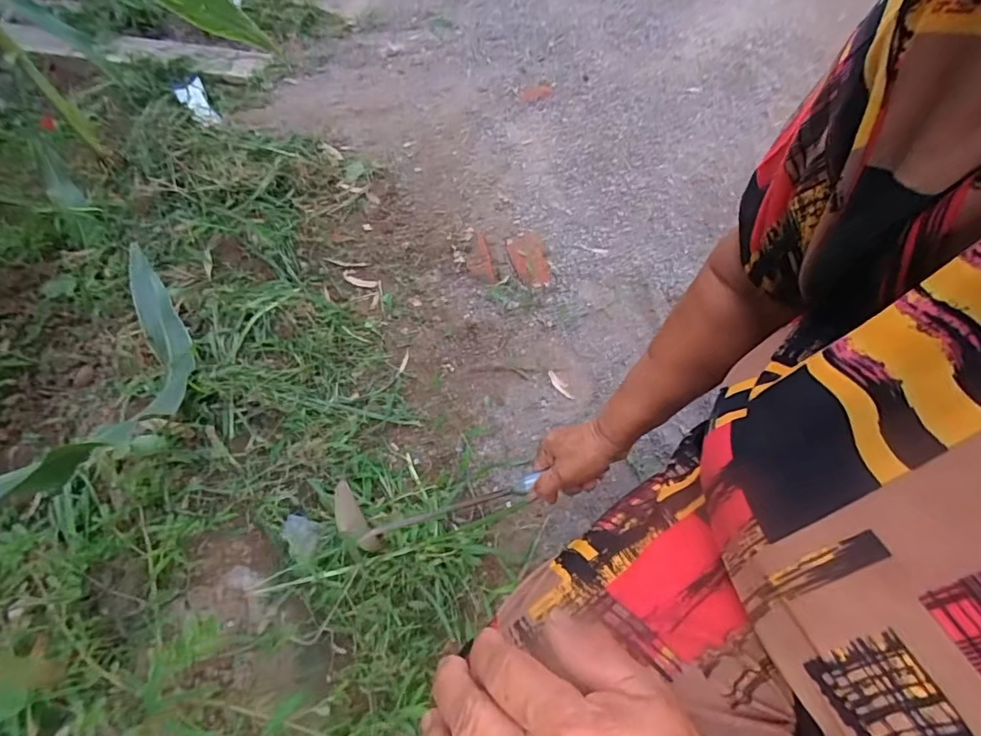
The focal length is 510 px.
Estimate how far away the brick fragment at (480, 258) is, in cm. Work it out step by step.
Edge pixels: (477, 232), (489, 284)
Actual span ≈ 9.3 cm
Apparent span = sqrt((489 - 477)^2 + (284 - 232)^2) = 53 px
Depth = focal length * actual span / apparent span = 510 * 9.3 / 53 = 89.5 cm
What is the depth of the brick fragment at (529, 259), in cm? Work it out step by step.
Edge pixels: (520, 233), (541, 287)
Actual span ≈ 9.8 cm
Apparent span = sqrt((541 - 520)^2 + (287 - 233)^2) = 58 px
Depth = focal length * actual span / apparent span = 510 * 9.8 / 58 = 86.2 cm
